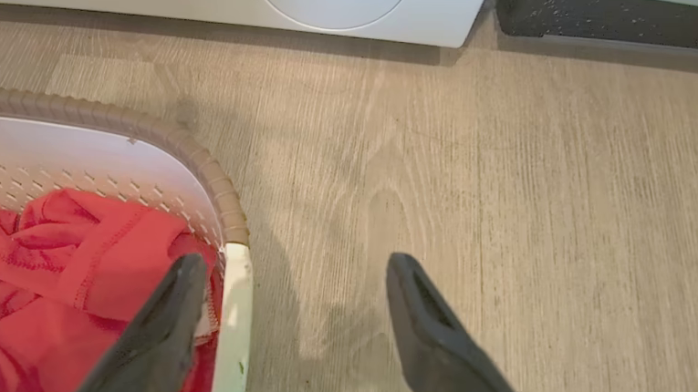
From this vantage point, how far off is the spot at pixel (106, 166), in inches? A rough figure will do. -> 9
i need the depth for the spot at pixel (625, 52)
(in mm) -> 431
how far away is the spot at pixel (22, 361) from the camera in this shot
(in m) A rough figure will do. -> 0.22
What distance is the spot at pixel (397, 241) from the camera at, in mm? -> 343
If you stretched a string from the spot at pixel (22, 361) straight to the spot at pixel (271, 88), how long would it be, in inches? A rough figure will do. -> 10
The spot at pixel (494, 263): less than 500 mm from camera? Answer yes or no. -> yes
